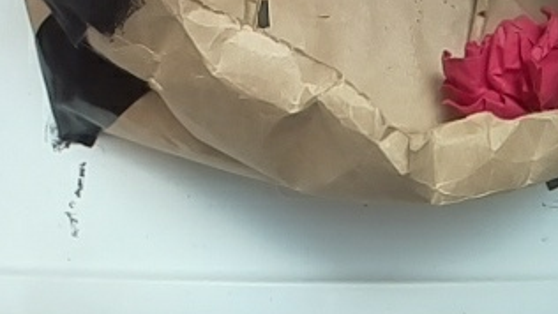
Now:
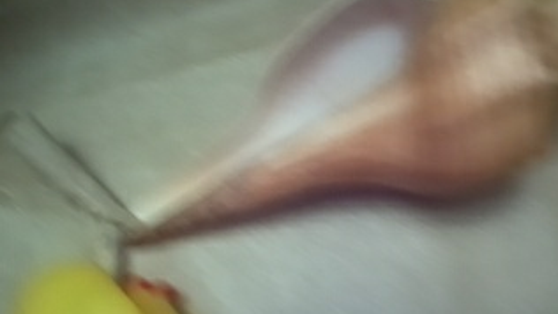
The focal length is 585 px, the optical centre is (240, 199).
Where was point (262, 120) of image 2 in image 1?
out of view
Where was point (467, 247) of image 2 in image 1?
out of view
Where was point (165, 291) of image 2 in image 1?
out of view
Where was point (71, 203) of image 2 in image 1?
out of view
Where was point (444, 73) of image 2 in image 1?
out of view
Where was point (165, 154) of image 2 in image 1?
out of view
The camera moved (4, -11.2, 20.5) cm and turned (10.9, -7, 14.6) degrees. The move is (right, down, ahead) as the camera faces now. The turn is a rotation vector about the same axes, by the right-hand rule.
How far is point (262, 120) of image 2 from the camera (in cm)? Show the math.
Same point in image 1: out of view, so can't triangulate
Depth ≈ 9.9 cm
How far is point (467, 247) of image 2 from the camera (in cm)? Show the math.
Same point in image 1: out of view, so can't triangulate
Depth ≈ 9.6 cm
